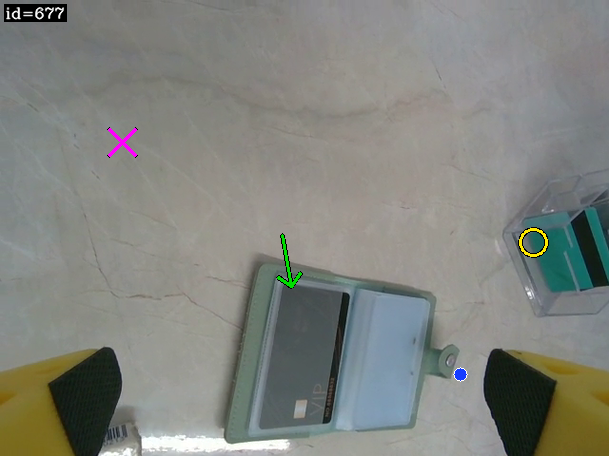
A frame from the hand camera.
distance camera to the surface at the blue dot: 32 centimetres
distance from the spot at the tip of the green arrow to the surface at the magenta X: 12 centimetres
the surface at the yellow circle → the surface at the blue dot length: 15 centimetres
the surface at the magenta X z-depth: 19 centimetres
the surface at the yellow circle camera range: 36 centimetres
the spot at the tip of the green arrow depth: 23 centimetres
